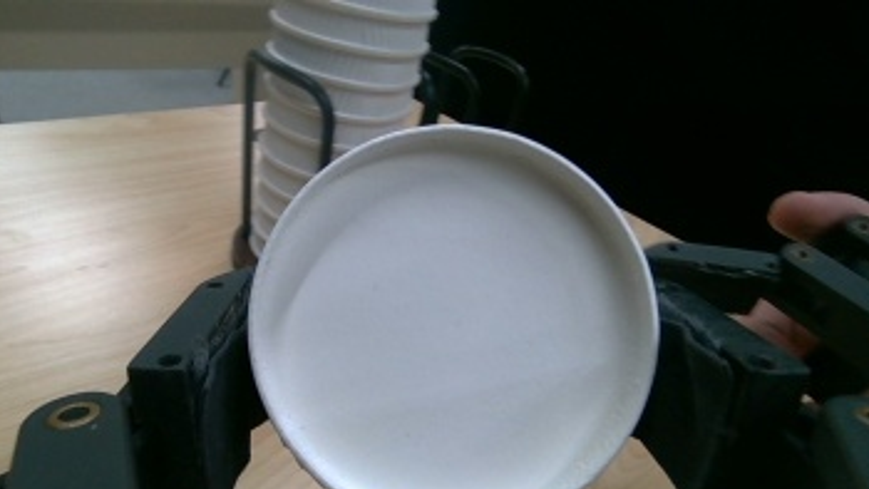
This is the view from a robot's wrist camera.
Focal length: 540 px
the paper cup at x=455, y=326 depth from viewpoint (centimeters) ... 9.0
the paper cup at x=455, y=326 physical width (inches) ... 2.5
